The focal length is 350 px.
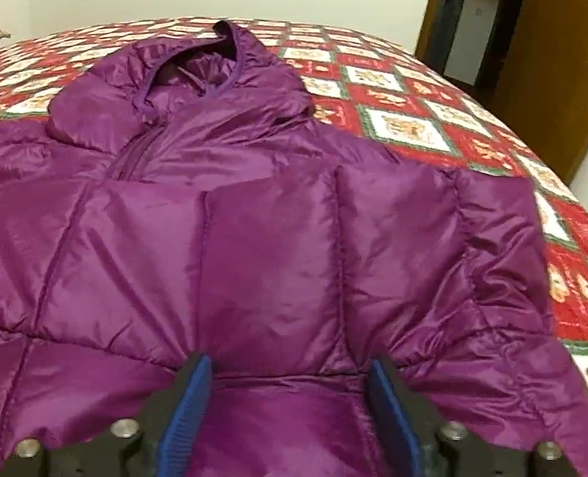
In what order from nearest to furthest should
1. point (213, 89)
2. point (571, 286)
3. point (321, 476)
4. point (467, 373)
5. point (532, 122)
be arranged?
point (321, 476)
point (467, 373)
point (571, 286)
point (213, 89)
point (532, 122)

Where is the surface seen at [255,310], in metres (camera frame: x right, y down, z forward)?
(-0.013, 0.025, 0.117)

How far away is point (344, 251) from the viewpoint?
5.39 inches

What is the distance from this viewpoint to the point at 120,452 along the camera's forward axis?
5.5 centimetres

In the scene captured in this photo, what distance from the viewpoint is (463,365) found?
0.336 ft

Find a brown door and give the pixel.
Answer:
(578, 47)

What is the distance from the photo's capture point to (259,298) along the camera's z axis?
0.120m

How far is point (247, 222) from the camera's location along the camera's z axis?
146mm

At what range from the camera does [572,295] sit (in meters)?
0.175

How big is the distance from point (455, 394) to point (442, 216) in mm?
82

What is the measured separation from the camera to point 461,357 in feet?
0.347

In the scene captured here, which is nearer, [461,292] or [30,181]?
[461,292]

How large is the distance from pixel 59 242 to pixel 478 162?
1.093 ft

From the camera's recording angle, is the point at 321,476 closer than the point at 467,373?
Yes

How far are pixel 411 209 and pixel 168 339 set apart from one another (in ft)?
0.376

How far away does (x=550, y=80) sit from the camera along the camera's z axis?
1589mm

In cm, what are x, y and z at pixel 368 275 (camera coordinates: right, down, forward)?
(2.8, 1.4, 12.9)

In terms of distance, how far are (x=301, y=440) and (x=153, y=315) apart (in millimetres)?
64
